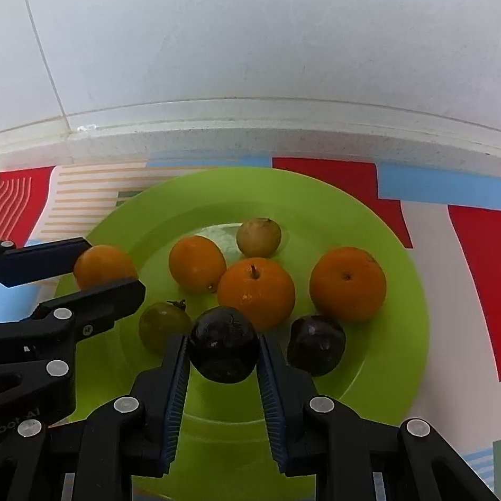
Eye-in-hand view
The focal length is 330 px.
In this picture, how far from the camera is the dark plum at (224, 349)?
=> I'd say 108 mm.
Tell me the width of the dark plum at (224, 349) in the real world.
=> Roughly 25 mm.
